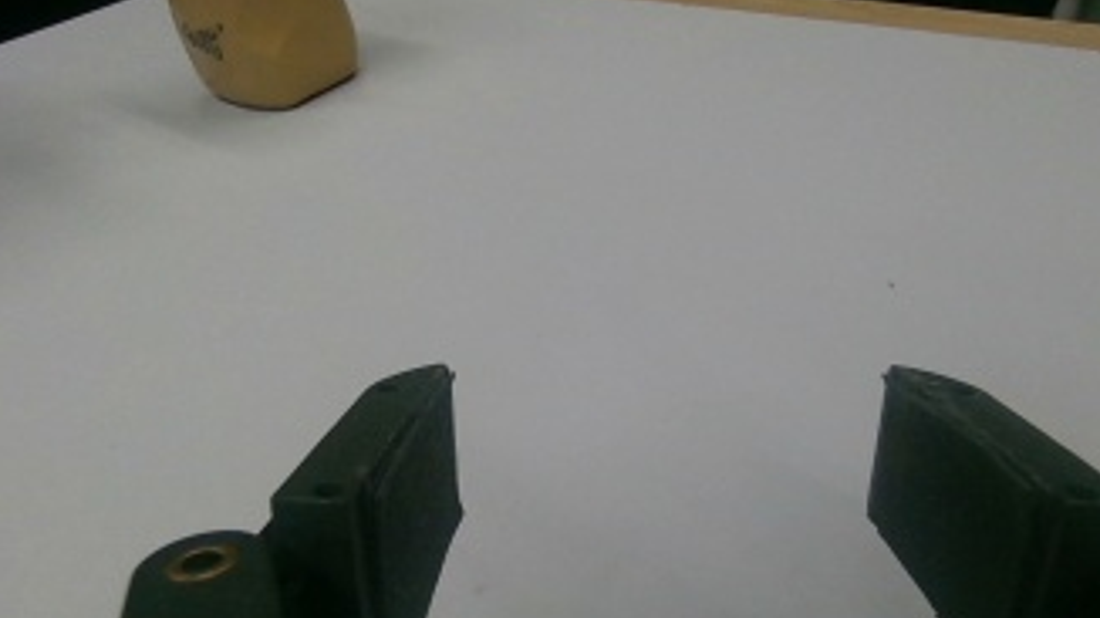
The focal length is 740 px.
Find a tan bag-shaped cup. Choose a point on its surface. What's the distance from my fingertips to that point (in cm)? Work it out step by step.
Where the fingertips would meet: at (660, 434), depth ≈ 11.2 cm
Tan bag-shaped cup: at (268, 35), depth ≈ 32.5 cm
Ahead = object depth − fingertip depth = 32.5 − 11.2 = 21.3 cm
Right of the fingertips ≈ -15.8 cm
Down from the fingertips ≈ -16.5 cm
Total distance = √(ahead² + right² + down²) = √(21.3² + (-15.8)² + (-16.5)²) = 31.2 cm
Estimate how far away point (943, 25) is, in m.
0.383
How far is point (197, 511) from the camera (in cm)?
17.3
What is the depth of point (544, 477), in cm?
16.9
